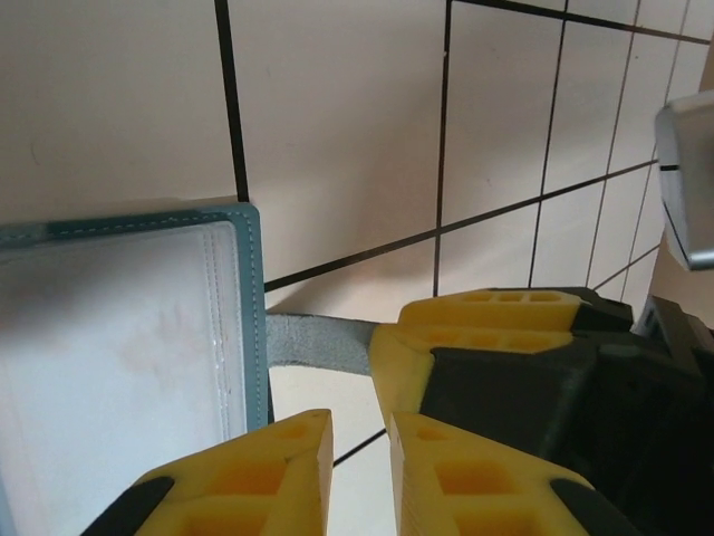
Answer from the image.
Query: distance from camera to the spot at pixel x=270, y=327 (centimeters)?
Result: 16.2 cm
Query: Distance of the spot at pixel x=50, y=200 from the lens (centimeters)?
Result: 10.8 cm
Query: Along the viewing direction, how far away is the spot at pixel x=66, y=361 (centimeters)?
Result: 11.2 cm
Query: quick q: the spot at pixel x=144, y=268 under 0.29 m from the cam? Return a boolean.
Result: True
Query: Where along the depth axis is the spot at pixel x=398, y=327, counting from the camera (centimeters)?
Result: 14.4 cm
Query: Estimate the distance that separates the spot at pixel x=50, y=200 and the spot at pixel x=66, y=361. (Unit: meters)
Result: 0.041 m
